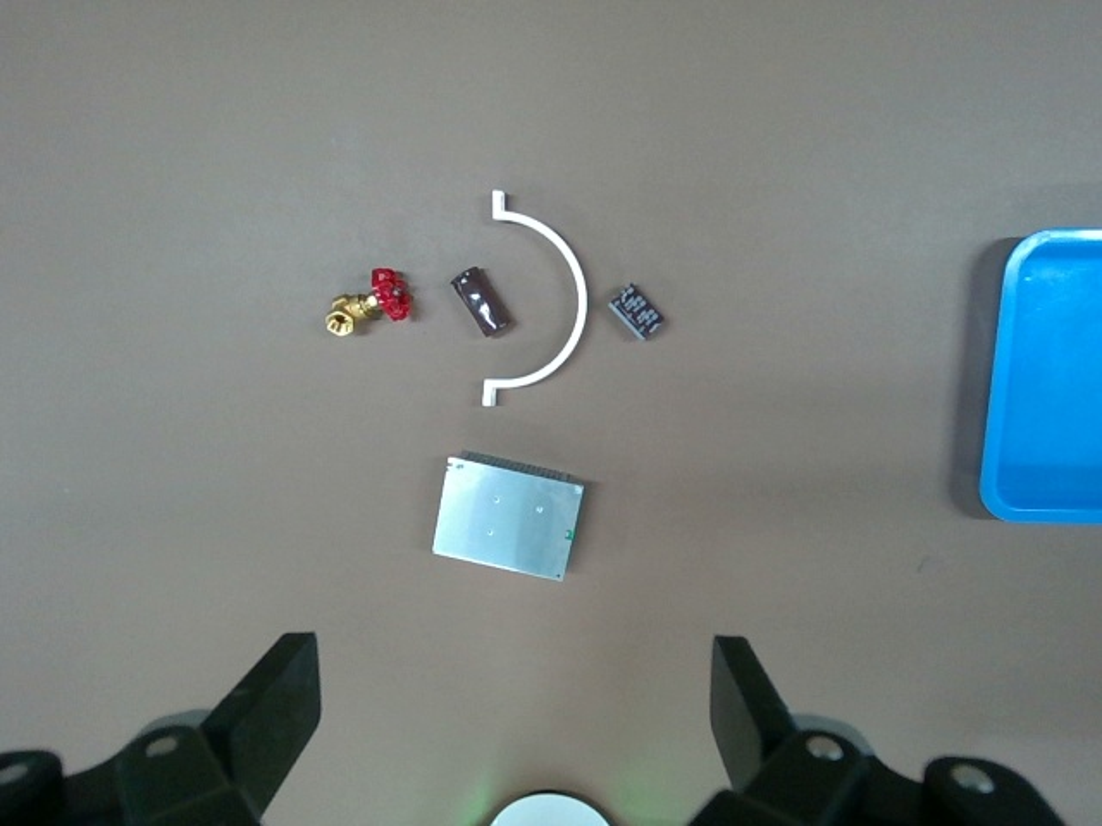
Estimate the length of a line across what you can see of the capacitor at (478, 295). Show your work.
Real span ≈ 6.7 cm
Edge pixels: (463, 270), (502, 333)
Span in the image = √((502 - 463)² + (333 - 270)²) = 74 px
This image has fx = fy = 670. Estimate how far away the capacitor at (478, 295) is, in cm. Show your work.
Depth = focal length · real span / span in the image = 670 · 6.7 / 74 = 60.7 cm
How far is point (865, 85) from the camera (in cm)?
58.6
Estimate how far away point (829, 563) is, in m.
0.661
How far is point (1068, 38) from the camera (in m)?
0.572
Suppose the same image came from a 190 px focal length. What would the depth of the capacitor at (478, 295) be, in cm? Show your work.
Depth = focal length · real span / span in the image = 190 · 6.7 / 74 = 17.2 cm
